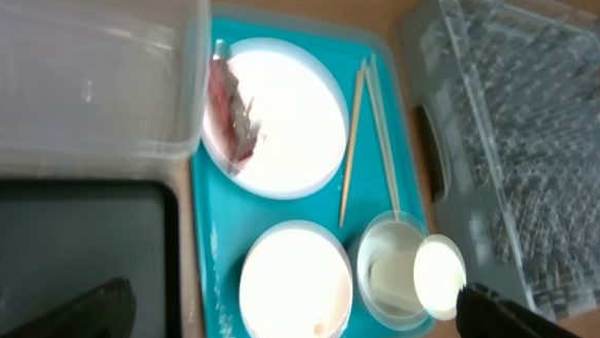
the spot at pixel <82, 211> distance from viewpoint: 30.1 cm
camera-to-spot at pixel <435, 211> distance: 49.6 cm
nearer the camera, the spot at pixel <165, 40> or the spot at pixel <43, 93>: the spot at pixel <43, 93>
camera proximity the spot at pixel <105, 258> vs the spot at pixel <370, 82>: the spot at pixel <105, 258>
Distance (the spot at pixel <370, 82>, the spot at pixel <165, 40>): 28.7 cm
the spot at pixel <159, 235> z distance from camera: 32.3 cm
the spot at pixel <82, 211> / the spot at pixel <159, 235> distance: 7.0 cm
